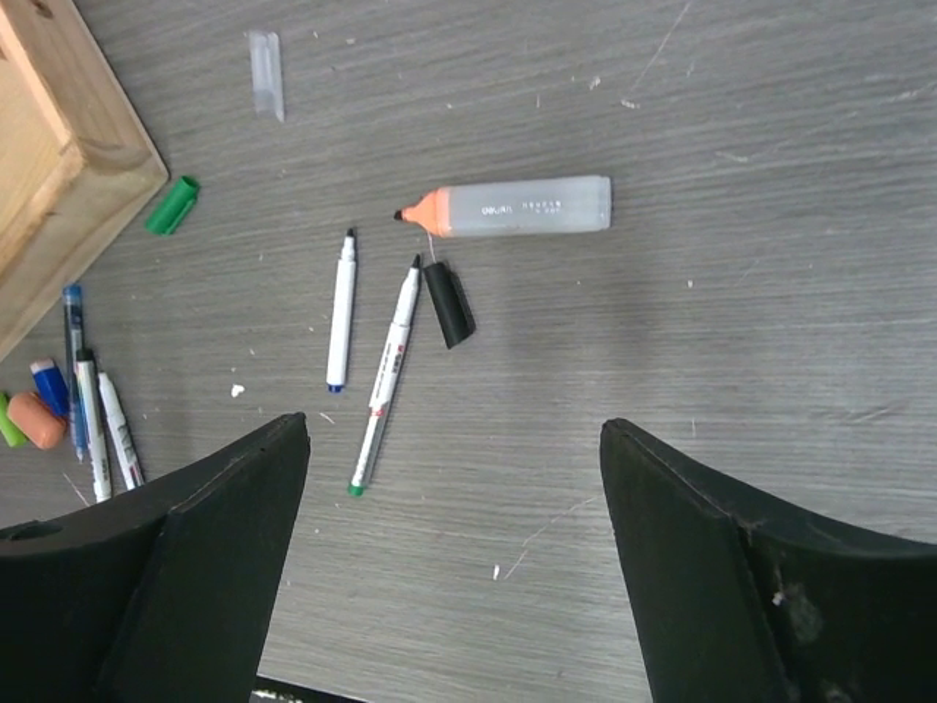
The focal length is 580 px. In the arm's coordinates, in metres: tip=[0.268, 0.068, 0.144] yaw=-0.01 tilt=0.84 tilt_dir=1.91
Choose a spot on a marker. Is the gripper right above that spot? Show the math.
Marker: pixel (520, 205)
Spot straight below the gripper: (558, 369)
Offset right in the picture ≈ -0.014 m
Offset up in the picture ≈ 0.074 m
Picture right, in the arm's axes = (cos(yaw), sin(yaw)) = (cos(-0.01), sin(-0.01)) = (1.000, -0.010)
Picture up, in the arm's axes = (-sin(yaw), cos(yaw)) = (0.010, 1.000)
Move = offset right × picture right + offset up × picture up = -0.014 × (1.000, -0.010) + 0.074 × (0.010, 1.000) = (-0.013, 0.074) m
Target = tip + move = (0.268, 0.068) + (-0.013, 0.074) = (0.255, 0.142) m
Distance to move = √((-0.013)² + 0.074²) = 0.075 m
Lined up (within 0.02 m)? 0.075 ≥ 0.02, so no
